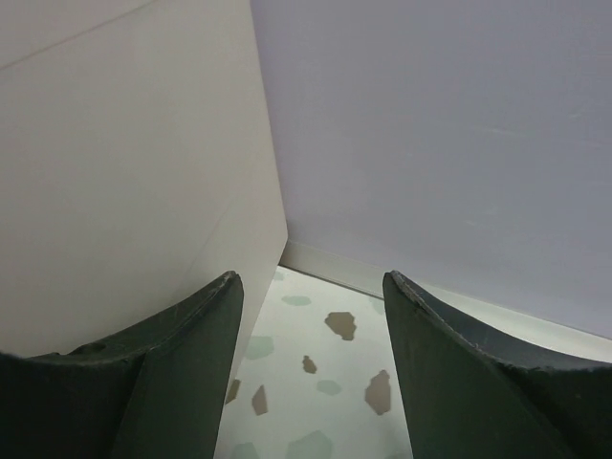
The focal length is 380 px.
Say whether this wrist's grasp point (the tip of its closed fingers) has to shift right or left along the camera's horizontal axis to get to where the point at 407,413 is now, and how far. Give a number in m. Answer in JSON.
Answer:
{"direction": "right", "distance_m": 0.031}

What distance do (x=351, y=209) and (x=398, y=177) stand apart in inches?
1.60

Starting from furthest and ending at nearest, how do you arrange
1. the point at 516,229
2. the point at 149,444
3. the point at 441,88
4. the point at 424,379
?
the point at 516,229
the point at 441,88
the point at 424,379
the point at 149,444

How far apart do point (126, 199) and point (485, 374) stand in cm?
10.7

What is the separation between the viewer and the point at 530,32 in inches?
5.50

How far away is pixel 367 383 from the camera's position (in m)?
0.177

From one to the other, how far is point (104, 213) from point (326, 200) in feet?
0.495

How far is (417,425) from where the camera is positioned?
10.5cm

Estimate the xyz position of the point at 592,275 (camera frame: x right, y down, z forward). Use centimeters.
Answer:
(14.1, 2.0, 18.7)

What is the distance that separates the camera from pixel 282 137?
22.8 centimetres

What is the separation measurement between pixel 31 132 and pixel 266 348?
143 millimetres

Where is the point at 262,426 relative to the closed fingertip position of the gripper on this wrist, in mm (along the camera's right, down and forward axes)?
(-21, 67, 16)

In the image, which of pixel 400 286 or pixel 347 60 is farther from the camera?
pixel 347 60

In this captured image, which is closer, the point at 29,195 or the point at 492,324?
the point at 29,195

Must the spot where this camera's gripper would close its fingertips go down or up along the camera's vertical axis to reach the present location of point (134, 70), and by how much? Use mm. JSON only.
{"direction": "up", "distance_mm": 68}

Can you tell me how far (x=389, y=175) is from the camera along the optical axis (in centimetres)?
20.9

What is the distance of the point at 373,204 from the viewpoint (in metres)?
0.226

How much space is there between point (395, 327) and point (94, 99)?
116mm

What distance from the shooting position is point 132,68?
0.365 feet

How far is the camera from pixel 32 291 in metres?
0.090

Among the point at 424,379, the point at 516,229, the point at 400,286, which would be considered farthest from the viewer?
the point at 516,229

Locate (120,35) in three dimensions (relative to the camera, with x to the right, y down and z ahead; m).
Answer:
(-0.055, -0.057, 0.105)

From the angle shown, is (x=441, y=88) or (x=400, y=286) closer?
(x=400, y=286)

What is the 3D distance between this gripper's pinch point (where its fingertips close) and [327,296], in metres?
0.070

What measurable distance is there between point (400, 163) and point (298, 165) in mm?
65

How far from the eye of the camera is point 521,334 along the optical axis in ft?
0.675

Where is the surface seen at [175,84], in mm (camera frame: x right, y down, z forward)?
(-49, -53, 132)
